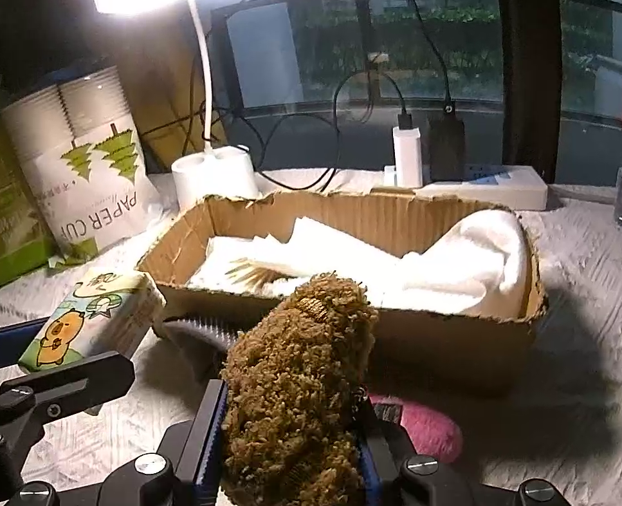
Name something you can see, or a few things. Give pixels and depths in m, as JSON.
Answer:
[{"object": "paper cup bag", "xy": [91, 173], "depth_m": 0.379}, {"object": "brown plush bear", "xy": [296, 398], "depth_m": 0.088}, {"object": "pink plush toy", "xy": [426, 431], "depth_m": 0.169}, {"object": "box", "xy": [457, 353], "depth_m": 0.194}, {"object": "desk lamp", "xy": [213, 166], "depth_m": 0.418}]

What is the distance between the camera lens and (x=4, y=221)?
369mm

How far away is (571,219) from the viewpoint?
1.193 feet

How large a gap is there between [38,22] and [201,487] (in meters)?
0.62

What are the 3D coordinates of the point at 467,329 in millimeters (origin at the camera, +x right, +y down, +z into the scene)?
(77, 36, 181)

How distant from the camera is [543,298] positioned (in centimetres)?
17.8

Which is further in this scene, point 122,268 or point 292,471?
point 122,268

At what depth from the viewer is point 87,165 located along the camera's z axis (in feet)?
1.23

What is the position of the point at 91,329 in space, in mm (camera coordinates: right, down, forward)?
(-87, 29, 138)

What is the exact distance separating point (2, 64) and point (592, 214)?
805mm

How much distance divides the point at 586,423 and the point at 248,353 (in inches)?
8.15

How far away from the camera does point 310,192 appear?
315 mm

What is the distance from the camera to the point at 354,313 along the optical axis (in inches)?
4.18

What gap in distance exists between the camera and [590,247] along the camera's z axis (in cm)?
31.7

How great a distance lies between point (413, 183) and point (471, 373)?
245 mm

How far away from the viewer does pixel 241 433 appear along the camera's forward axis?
0.291ft

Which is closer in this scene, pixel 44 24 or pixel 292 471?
pixel 292 471

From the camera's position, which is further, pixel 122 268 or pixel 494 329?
pixel 122 268
